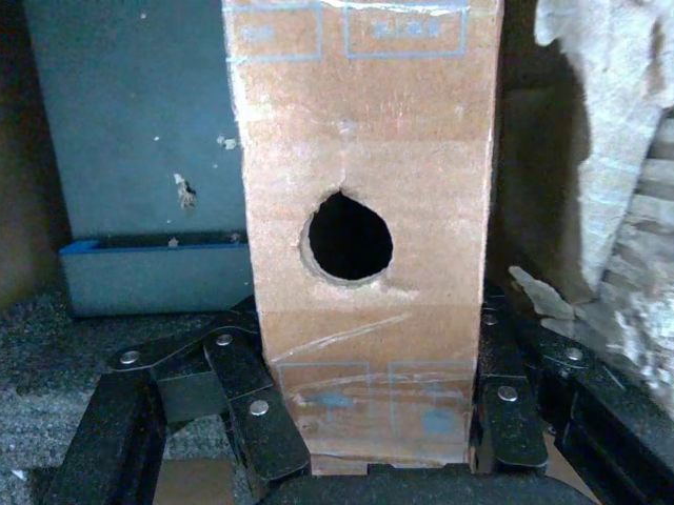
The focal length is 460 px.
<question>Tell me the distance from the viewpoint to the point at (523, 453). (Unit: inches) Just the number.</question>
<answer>3.0</answer>
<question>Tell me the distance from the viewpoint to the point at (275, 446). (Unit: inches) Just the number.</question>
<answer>3.1</answer>
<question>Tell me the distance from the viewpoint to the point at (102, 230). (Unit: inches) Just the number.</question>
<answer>9.4</answer>
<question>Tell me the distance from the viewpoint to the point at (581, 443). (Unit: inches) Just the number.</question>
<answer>3.7</answer>
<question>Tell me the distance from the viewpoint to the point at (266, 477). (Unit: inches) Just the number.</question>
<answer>2.9</answer>
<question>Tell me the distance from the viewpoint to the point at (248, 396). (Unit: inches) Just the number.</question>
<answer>3.6</answer>
